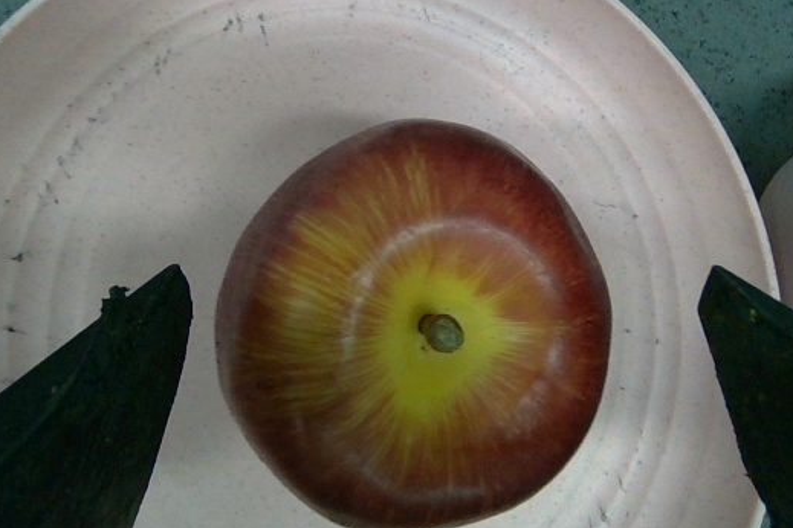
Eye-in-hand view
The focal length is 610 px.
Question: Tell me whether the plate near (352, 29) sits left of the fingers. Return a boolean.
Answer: true

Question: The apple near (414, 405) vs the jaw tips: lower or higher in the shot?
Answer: The apple near (414, 405) is lower in the shot.

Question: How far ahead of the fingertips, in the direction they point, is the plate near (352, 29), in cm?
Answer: The remaining forward travel before the fingers are even with the plate near (352, 29) is 9.8 centimeters.

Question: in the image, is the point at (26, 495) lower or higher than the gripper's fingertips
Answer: In the image, the point at (26, 495) appears lower than the gripper's fingertips.

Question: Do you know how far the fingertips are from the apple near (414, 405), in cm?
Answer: The separation between the fingertips and the apple near (414, 405) measures 2.0 centimeters.

